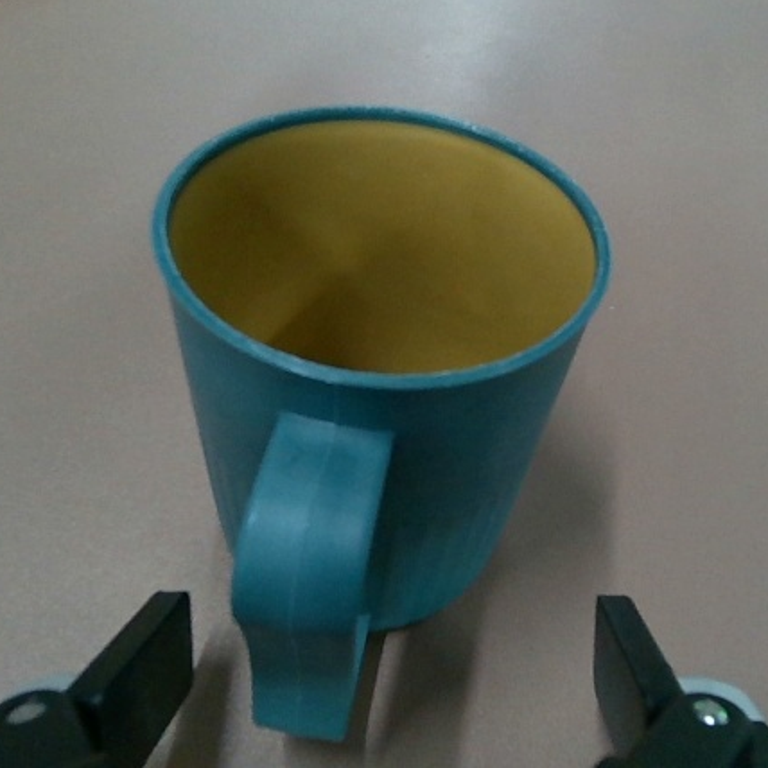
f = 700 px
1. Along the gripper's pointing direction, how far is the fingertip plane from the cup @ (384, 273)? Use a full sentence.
The approach-axis offset between the TCP and the cup @ (384, 273) is 1.3 centimeters.
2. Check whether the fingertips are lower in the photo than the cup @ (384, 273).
Yes.
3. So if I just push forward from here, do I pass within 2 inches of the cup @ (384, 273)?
No
